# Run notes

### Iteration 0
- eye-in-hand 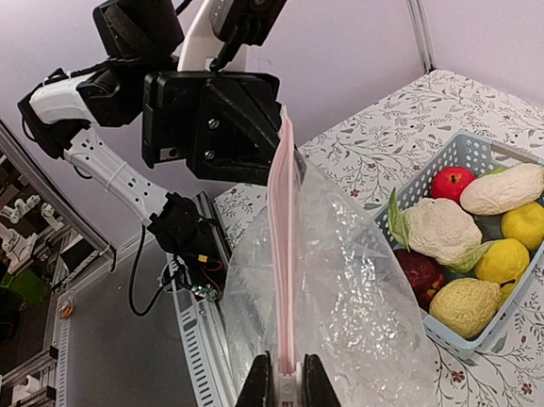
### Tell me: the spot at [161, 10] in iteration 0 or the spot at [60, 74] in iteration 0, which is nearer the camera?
the spot at [161, 10] in iteration 0


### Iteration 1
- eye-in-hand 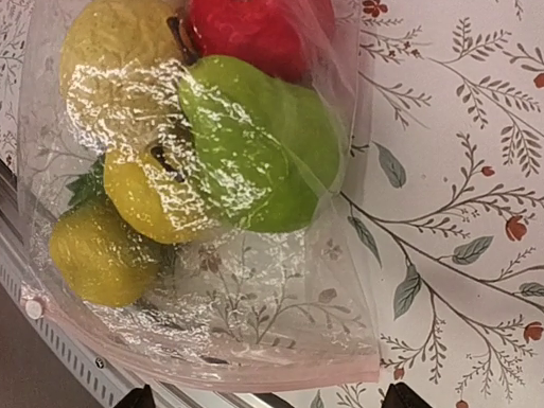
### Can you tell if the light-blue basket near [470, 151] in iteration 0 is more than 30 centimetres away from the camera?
yes

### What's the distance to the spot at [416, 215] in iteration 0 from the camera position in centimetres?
36.9 centimetres

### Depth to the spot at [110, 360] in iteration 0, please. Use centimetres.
53.1 centimetres

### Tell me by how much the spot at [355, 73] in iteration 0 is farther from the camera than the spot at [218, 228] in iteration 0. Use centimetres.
10.1 centimetres

